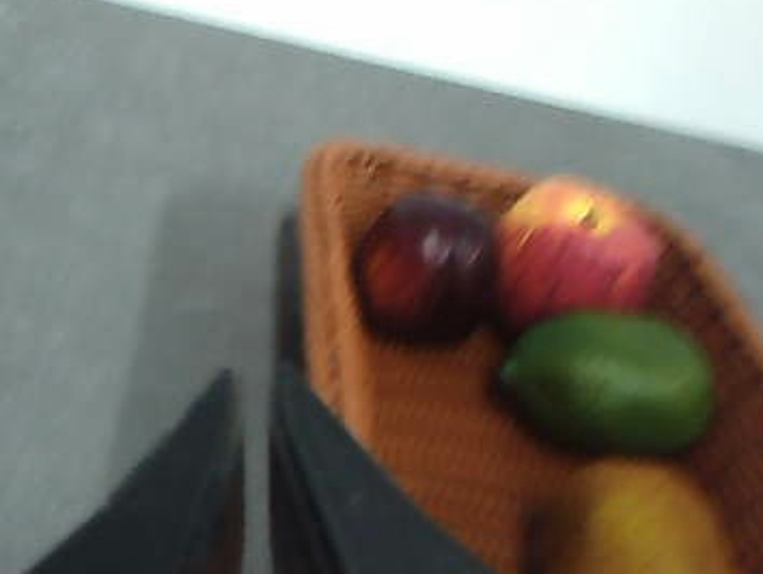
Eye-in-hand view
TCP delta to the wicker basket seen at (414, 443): 2.3 inches to the right, 6.4 inches down, 8.3 inches forward
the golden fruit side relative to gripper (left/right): right
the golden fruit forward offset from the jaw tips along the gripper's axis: 4.9 inches
